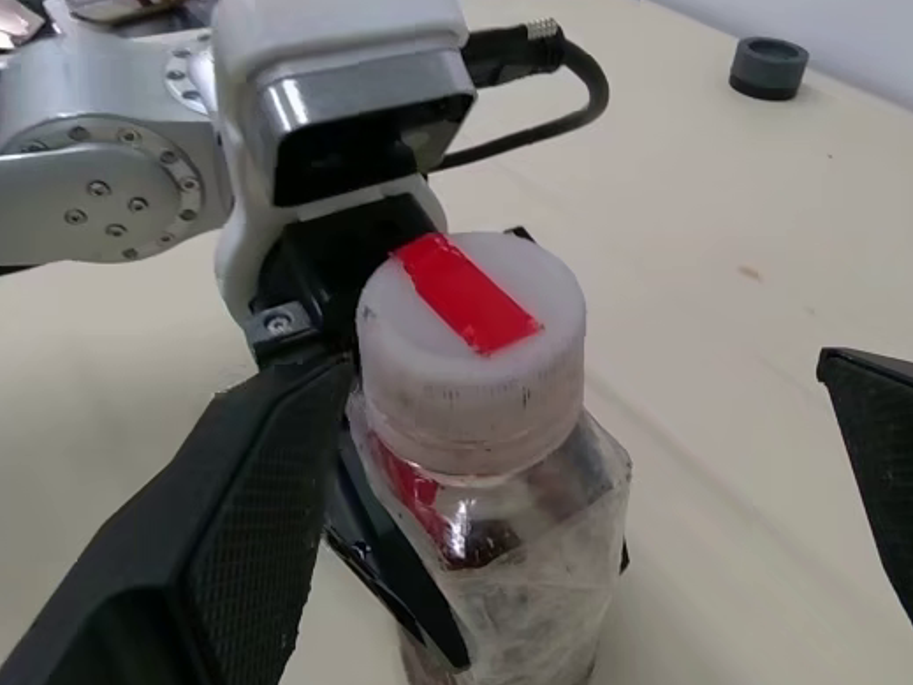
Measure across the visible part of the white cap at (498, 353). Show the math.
Real size: about 3.8 cm
Edges: (361, 353), (583, 353)
Size in pixels = 583 - 361 = 222 px
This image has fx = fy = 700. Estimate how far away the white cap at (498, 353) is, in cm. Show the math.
Distance from the camera = focal length * real size / size in pixels = 700 * 3.8 / 222 = 12.0 cm
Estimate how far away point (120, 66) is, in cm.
20.9
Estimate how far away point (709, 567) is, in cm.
26.3
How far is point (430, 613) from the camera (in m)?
0.141
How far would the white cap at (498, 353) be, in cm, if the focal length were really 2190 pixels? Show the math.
Distance from the camera = focal length * real size / size in pixels = 2190 * 3.8 / 222 = 37.5 cm
